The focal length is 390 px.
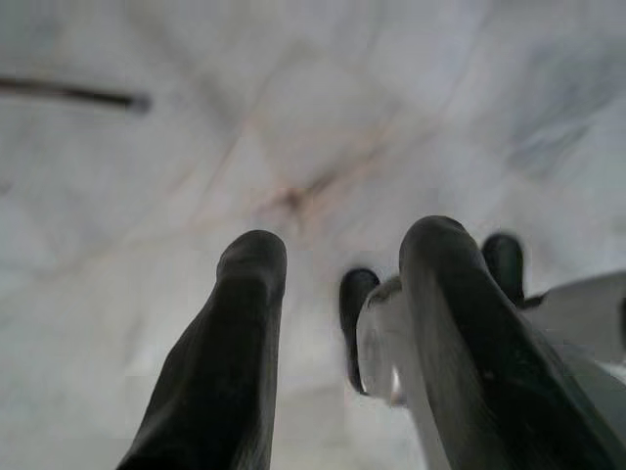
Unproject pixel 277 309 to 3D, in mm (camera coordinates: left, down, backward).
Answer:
(8, 16, -87)

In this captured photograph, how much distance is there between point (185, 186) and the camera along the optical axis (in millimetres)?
635

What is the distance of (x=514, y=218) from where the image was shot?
2.069 feet

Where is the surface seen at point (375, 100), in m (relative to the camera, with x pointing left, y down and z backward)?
(-0.098, -0.217, -0.615)

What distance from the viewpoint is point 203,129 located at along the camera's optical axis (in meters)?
0.63

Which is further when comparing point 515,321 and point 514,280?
point 514,280

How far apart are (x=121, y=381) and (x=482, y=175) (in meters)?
0.69

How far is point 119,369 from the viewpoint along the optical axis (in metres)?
0.66

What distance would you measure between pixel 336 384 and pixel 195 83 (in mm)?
537

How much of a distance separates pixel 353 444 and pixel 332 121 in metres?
0.53

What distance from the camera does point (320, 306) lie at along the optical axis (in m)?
0.64

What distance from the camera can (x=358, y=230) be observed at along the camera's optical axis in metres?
0.64

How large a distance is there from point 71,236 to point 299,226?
385mm

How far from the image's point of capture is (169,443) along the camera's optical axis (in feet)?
0.23

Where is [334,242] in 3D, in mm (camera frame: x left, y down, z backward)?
(-34, 7, -638)

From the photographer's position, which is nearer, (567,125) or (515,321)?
(515,321)

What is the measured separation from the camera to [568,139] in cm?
61.5

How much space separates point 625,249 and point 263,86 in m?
0.64

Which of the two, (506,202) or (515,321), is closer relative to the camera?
(515,321)

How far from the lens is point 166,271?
649 mm

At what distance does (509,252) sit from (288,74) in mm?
442
